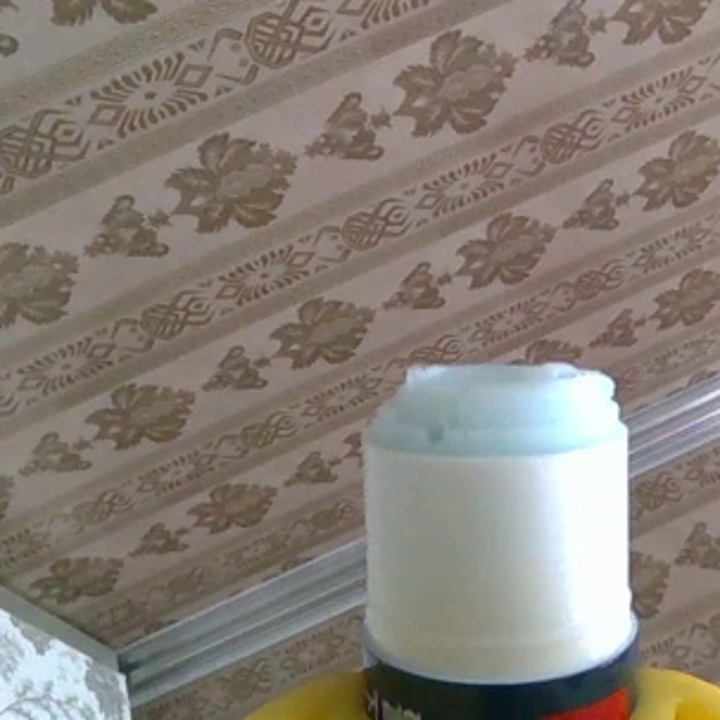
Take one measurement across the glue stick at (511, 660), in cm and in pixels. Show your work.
Real size ≈ 2.3 cm
Edge pixels: (367, 660), (635, 660)
Apparent size = 635 − 367 = 268 px
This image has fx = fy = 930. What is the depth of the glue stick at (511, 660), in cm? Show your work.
Depth = focal length × real size ÷ apparent size = 930 × 2.3 ÷ 268 = 8.0 cm
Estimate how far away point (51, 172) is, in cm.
47.3
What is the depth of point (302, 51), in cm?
47.5
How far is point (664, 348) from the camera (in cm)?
79.7
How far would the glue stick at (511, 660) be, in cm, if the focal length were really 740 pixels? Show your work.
Depth = focal length × real size ÷ apparent size = 740 × 2.3 ÷ 268 = 6.4 cm
